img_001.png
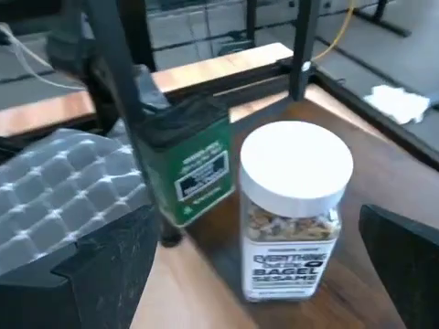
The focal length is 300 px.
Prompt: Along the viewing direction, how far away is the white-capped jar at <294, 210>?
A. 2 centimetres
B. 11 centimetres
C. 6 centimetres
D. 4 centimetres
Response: B.

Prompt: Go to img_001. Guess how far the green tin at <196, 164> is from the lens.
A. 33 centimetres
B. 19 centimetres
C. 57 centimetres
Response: B.

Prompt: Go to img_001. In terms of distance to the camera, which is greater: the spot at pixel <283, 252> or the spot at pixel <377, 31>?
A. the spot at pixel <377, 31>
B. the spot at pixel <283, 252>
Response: A.

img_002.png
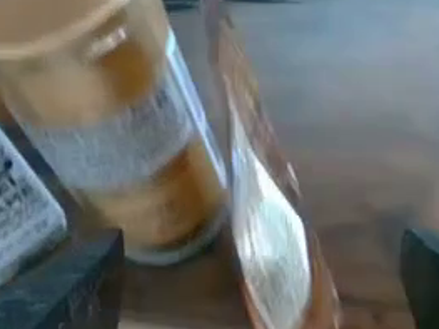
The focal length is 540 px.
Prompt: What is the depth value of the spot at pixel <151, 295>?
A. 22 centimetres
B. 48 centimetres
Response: A.

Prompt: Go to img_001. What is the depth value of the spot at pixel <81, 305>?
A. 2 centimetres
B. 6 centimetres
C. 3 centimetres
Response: B.

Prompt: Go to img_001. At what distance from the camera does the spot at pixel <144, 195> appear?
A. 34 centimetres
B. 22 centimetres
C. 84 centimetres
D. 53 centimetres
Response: A.

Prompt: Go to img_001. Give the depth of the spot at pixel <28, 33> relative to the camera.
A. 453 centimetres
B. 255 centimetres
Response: B.

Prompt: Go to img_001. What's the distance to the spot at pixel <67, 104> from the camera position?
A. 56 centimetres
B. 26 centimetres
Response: A.

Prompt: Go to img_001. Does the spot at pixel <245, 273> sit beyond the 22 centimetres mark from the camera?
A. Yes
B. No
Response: B.

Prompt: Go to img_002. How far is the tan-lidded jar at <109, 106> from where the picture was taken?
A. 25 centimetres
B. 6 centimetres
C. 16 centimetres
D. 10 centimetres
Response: C.

